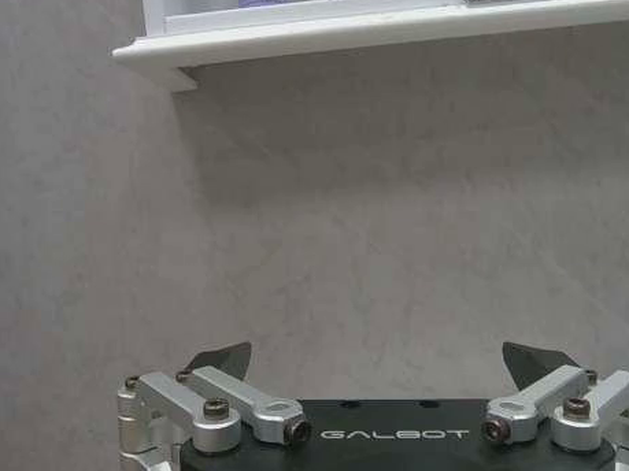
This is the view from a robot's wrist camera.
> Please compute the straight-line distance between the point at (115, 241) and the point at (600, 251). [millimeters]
Roughly 516 mm.
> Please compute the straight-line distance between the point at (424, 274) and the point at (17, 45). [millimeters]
Roughly 497 mm.
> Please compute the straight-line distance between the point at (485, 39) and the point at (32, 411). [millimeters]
Roughly 634 mm.
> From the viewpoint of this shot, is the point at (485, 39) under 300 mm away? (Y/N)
N
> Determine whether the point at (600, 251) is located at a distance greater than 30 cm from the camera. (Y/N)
Y
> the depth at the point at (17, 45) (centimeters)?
I'd estimate 58.8 cm.
